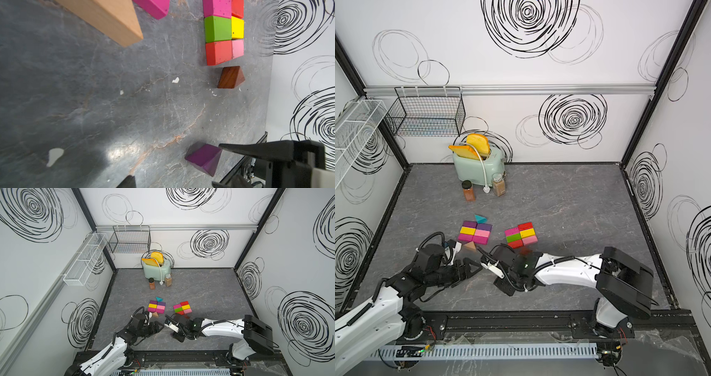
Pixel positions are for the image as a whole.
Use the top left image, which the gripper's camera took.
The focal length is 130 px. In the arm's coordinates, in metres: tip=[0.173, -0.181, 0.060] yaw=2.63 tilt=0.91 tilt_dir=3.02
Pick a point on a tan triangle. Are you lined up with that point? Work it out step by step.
Tan triangle: at (101, 9)
Spot straight below the gripper: (141, 155)
Offset right in the picture ≈ -0.034 m
Offset up in the picture ≈ 0.102 m
Picture right, in the arm's axes = (cos(yaw), sin(yaw)) = (cos(2.63), sin(2.63)) = (-0.872, 0.490)
Picture up, in the arm's axes = (-sin(yaw), cos(yaw)) = (-0.490, -0.872)
Move = offset right * picture right + offset up * picture up = -0.034 * (-0.872, 0.490) + 0.102 * (-0.490, -0.872) = (-0.020, -0.106) m
Target = tip + move = (0.173, -0.181) + (-0.020, -0.106) = (0.153, -0.287) m
Length of the move = sqrt((-0.020)^2 + (-0.106)^2) = 0.108 m
Lined up (within 0.02 m)? 0.108 >= 0.02, so no
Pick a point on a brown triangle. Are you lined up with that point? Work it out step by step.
Brown triangle: at (230, 77)
Spot straight below the gripper: (141, 155)
Offset right in the picture ≈ 0.161 m
Offset up in the picture ≈ 0.073 m
Picture right, in the arm's axes = (cos(yaw), sin(yaw)) = (cos(2.63), sin(2.63)) = (-0.872, 0.490)
Picture up, in the arm's axes = (-sin(yaw), cos(yaw)) = (-0.490, -0.872)
Move = offset right * picture right + offset up * picture up = 0.161 * (-0.872, 0.490) + 0.073 * (-0.490, -0.872) = (-0.176, 0.015) m
Target = tip + move = (0.173, -0.181) + (-0.176, 0.015) = (-0.003, -0.166) m
Length of the move = sqrt((-0.176)^2 + 0.015^2) = 0.177 m
Lined up (within 0.02 m)? 0.177 >= 0.02, so no
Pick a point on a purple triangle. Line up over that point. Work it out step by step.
Purple triangle: at (204, 158)
Spot straight below the gripper: (141, 155)
Offset right in the picture ≈ 0.079 m
Offset up in the picture ≈ -0.030 m
Picture right, in the arm's axes = (cos(yaw), sin(yaw)) = (cos(2.63), sin(2.63)) = (-0.872, 0.490)
Picture up, in the arm's axes = (-sin(yaw), cos(yaw)) = (-0.490, -0.872)
Move = offset right * picture right + offset up * picture up = 0.079 * (-0.872, 0.490) + (-0.030) * (-0.490, -0.872) = (-0.054, 0.065) m
Target = tip + move = (0.173, -0.181) + (-0.054, 0.065) = (0.119, -0.116) m
Length of the move = sqrt((-0.054)^2 + 0.065^2) = 0.085 m
Lined up before the move (within 0.02 m)? 0.085 >= 0.02, so no
